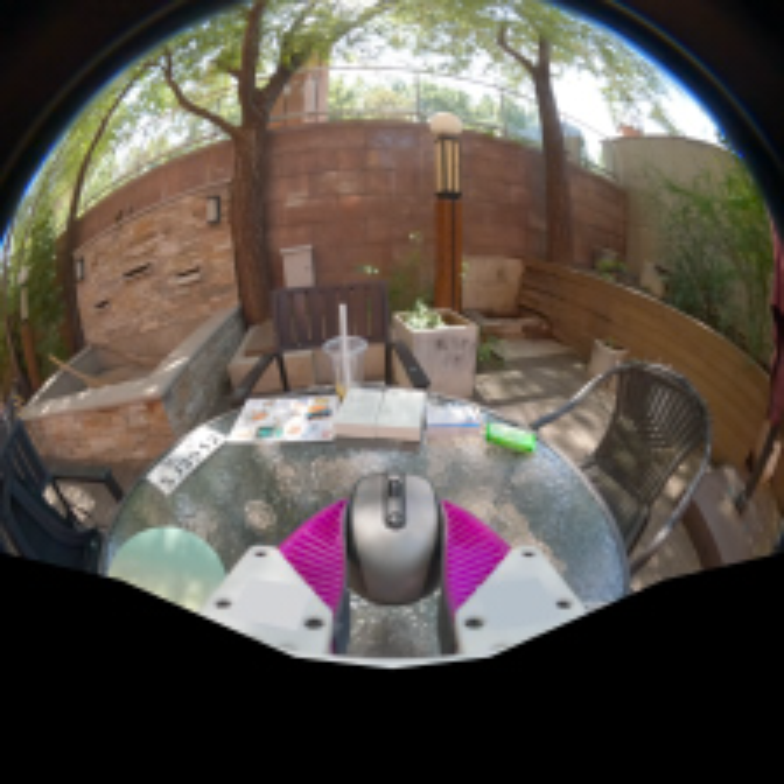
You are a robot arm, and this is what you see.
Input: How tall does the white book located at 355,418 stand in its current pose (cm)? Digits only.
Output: 3.2
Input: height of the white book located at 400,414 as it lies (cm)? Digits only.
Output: 3.0
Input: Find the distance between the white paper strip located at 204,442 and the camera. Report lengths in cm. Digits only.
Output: 50.2
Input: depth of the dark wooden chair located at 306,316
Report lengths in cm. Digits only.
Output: 119.9
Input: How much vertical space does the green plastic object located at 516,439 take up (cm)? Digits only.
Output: 2.3
